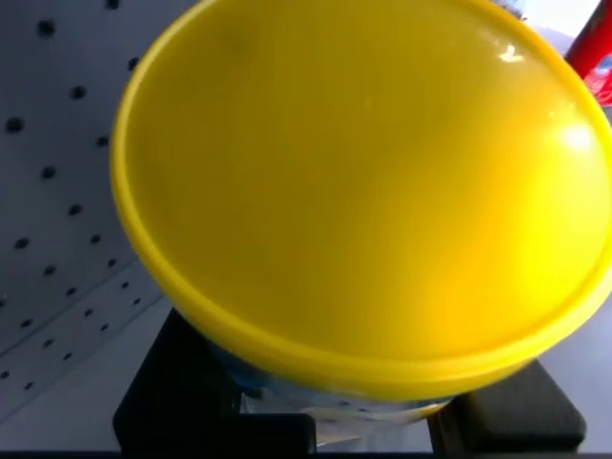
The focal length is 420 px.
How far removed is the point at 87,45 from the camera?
0.171m

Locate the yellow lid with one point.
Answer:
[375,191]

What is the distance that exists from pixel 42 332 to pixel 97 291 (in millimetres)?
36

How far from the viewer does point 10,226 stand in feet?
0.619

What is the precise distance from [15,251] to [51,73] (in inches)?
3.51

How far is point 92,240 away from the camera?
230mm

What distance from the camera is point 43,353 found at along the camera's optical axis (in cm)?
24.0

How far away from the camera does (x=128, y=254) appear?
25.3cm

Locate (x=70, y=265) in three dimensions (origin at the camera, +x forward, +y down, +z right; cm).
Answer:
(22.5, 2.0, -13.1)

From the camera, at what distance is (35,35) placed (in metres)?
0.155

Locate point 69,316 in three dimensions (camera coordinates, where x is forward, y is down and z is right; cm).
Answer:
(24.2, 5.2, -14.2)

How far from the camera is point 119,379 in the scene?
10.03 inches

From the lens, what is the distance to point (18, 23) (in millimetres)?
150

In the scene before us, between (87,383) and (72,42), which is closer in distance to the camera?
(72,42)

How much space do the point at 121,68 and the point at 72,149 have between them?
0.147 ft

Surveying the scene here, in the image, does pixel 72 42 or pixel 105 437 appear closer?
pixel 72 42

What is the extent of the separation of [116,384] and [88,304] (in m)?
0.054
